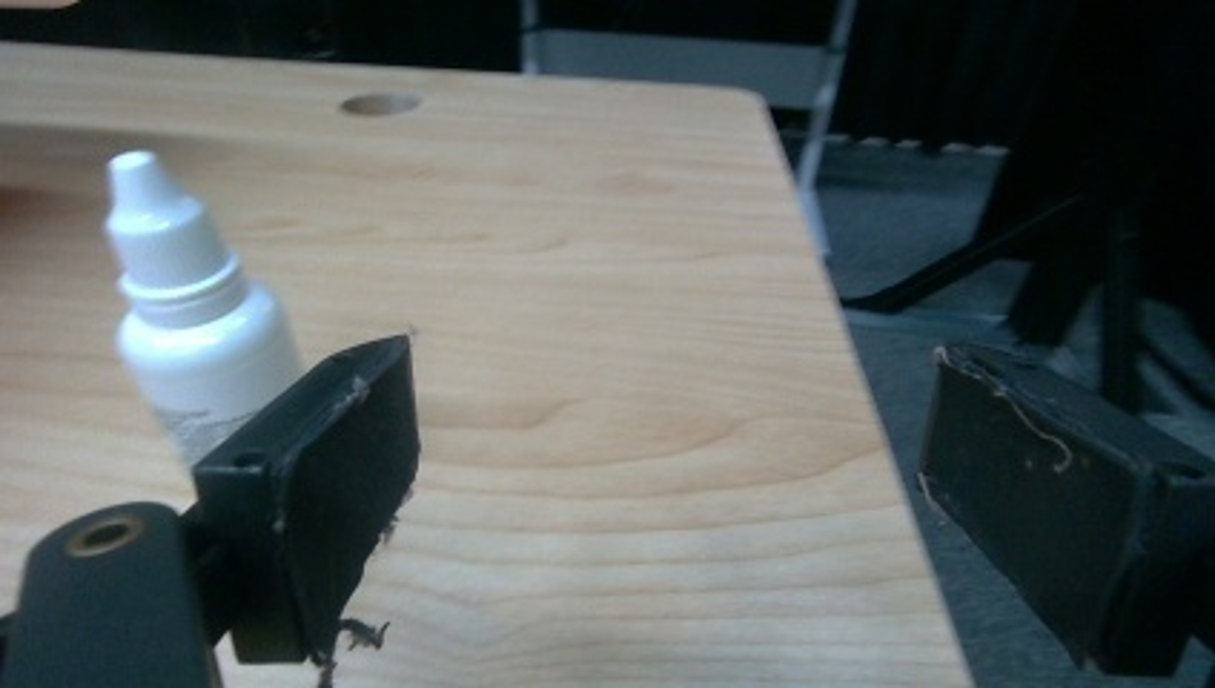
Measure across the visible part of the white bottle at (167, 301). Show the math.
Actual span ≈ 2.7 cm
Opposite edges: (118, 333), (236, 258)
Span in pixels = √((236 - 118)² + (333 - 258)²) = 140 px
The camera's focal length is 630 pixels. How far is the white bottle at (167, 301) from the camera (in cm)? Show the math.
Depth = focal length × actual span / span in pixels = 630 × 2.7 / 140 = 12.2 cm
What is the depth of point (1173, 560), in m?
0.060
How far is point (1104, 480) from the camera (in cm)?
6.3
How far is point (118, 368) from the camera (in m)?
0.190
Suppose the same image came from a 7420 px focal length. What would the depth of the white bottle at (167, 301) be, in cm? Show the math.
Depth = focal length × actual span / span in pixels = 7420 × 2.7 / 140 = 143.1 cm
